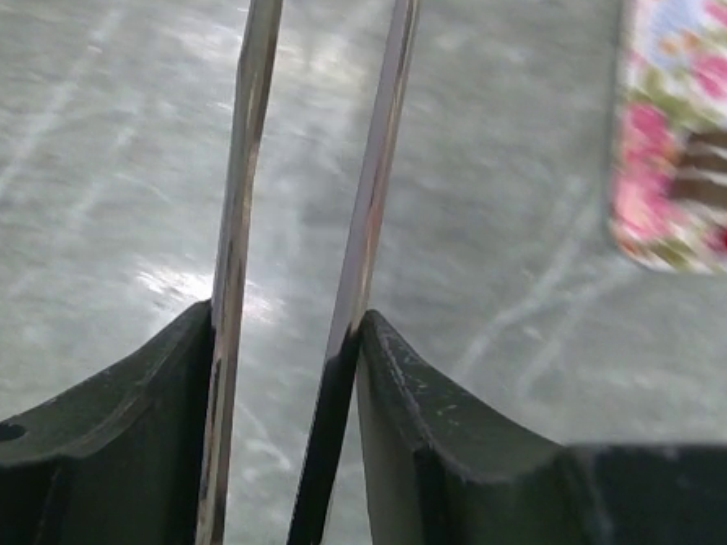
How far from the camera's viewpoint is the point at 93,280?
304mm

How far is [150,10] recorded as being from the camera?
0.915 feet

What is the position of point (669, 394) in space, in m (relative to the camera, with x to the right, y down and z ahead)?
(0.149, 0.059, 0.326)

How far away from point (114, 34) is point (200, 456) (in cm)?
22.9

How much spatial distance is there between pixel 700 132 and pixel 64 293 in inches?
11.93

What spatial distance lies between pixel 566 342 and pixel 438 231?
83 millimetres

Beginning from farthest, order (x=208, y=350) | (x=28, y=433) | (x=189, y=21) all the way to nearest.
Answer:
1. (x=189, y=21)
2. (x=208, y=350)
3. (x=28, y=433)

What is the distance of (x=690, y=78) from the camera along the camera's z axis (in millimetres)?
292

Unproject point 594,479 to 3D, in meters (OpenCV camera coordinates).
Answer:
(0.012, 0.011, 0.034)

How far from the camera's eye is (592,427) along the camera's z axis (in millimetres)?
328

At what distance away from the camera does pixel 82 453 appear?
65 millimetres

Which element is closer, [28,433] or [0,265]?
[28,433]

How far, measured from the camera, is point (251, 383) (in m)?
0.317

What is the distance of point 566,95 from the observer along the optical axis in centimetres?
29.4

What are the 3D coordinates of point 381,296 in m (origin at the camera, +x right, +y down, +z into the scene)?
(0.008, 0.012, 0.310)

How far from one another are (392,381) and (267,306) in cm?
21.7

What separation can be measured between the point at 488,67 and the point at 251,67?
10.8cm

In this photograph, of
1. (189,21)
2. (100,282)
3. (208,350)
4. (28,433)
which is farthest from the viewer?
(100,282)

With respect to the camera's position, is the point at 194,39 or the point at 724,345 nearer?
the point at 194,39

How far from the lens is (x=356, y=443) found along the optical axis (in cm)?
32.6

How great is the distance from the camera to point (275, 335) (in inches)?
12.30

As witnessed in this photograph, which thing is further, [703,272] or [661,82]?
[703,272]
